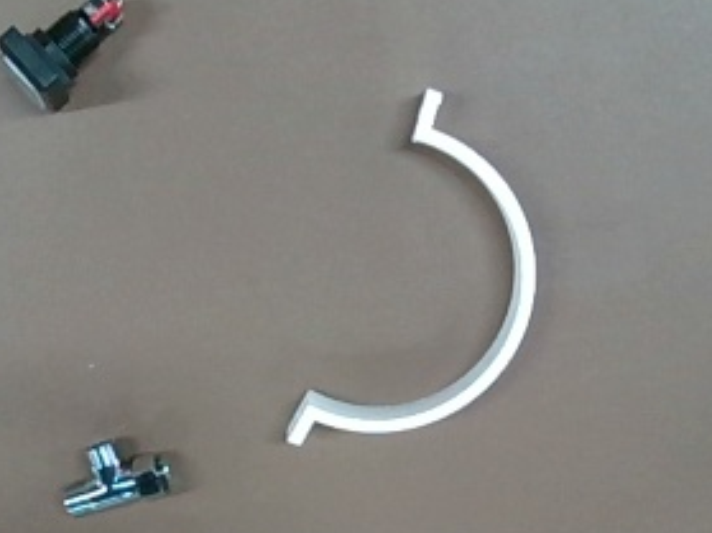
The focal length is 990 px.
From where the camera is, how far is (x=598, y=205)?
53.6 centimetres

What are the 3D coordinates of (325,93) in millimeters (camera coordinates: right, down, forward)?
(-17, -88, 528)

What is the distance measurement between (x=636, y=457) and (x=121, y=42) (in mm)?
354

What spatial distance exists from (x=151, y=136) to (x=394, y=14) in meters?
0.14

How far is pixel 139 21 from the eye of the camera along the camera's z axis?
52.3 centimetres

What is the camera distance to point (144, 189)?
0.53m

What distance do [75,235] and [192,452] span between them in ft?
0.44

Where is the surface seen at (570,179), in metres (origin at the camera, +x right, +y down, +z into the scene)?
(0.109, -0.043, 0.534)

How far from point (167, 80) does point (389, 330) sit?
0.576 ft

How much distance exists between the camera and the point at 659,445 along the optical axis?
547 mm

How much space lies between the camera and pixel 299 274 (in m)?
0.54

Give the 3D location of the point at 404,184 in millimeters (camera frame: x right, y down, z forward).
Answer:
(24, -41, 533)

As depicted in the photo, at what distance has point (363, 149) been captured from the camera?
1.742 feet

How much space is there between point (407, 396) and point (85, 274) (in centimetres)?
18.8

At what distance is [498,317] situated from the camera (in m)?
0.54

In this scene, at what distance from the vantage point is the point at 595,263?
538mm

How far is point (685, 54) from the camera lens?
0.53m

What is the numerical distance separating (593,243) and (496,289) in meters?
0.06
